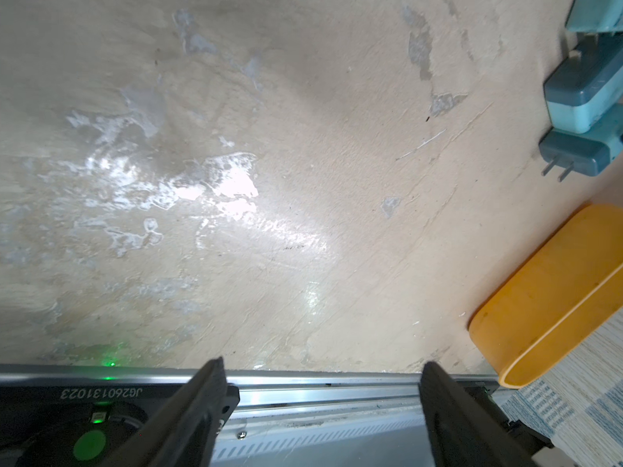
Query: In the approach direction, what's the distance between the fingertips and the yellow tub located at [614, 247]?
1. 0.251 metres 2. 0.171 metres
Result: 2.
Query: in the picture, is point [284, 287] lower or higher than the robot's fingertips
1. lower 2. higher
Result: 2.
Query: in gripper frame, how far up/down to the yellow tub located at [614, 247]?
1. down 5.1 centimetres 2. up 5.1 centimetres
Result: 1.
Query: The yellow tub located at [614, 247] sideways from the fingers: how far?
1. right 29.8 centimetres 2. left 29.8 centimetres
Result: 1.
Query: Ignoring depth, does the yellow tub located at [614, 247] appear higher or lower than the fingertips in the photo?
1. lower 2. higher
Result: 2.
